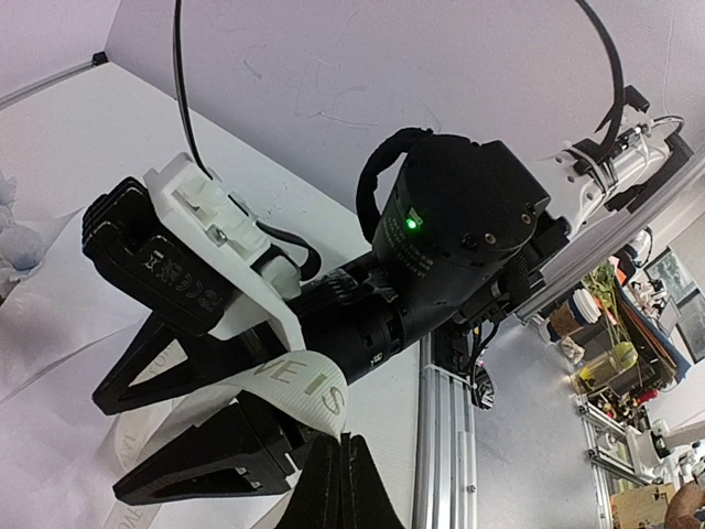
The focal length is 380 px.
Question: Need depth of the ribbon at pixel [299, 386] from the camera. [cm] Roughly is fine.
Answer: 10 centimeters

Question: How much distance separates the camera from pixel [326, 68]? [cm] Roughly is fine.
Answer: 56 centimeters

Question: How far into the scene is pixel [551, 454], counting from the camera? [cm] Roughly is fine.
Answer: 54 centimeters

